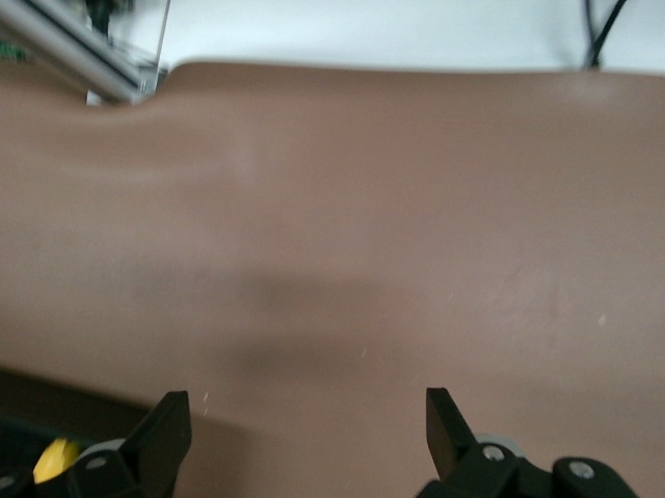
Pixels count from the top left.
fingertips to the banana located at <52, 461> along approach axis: 16.6 centimetres.
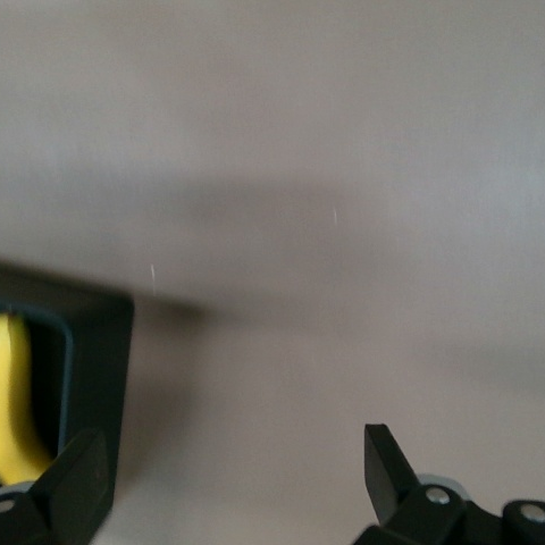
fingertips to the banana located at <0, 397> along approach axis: 19.3 centimetres.
